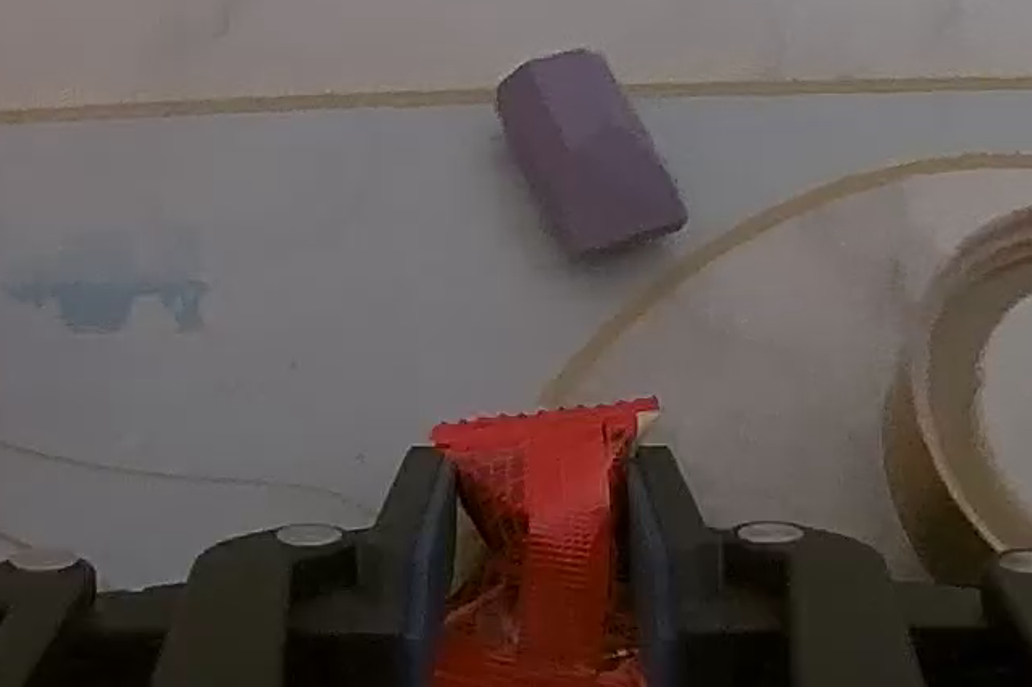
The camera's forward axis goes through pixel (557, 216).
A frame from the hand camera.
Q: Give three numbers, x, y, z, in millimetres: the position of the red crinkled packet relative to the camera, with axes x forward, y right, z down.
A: (142, 1, 44)
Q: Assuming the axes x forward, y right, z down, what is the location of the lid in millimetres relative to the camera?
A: (157, 56, 27)
